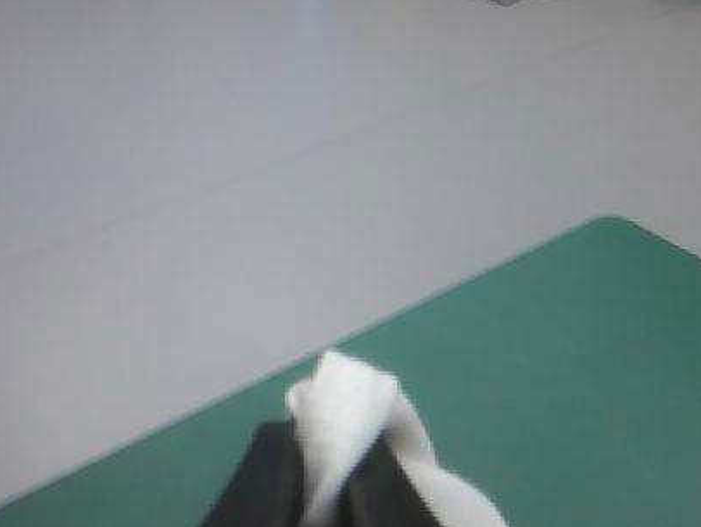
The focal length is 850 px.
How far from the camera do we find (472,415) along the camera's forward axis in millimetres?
749

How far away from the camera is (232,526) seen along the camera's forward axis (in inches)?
3.55

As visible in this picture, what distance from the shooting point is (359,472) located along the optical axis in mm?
104

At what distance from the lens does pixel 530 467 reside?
0.704 metres

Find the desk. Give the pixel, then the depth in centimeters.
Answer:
[634, 370], 78.4 centimeters

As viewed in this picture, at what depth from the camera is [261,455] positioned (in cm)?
10.3

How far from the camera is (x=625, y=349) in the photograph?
80.4cm

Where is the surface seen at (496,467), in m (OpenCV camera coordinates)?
(0.119, 0.166, 0.705)

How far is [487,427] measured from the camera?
73.8cm

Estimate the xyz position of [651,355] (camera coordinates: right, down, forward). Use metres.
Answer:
(0.275, 0.084, 0.799)

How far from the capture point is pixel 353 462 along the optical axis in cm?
10.5
